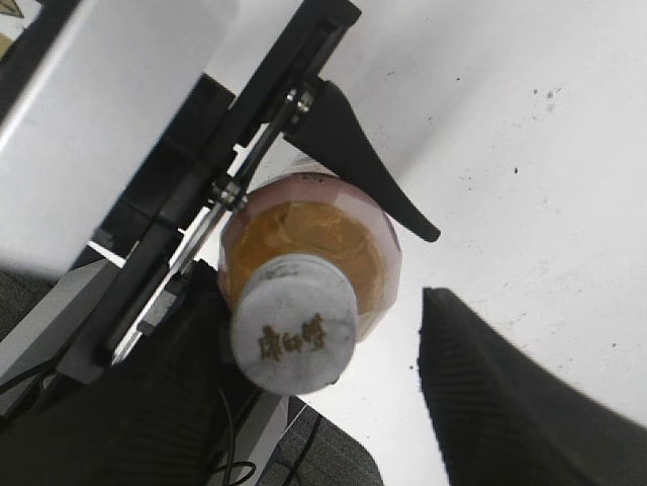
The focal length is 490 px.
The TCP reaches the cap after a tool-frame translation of 0.6 cm to the left, 0.5 cm up and 0.3 cm back.
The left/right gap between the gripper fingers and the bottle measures 0.2 cm to the left.
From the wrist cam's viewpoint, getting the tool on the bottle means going up.
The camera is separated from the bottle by 13.0 cm.
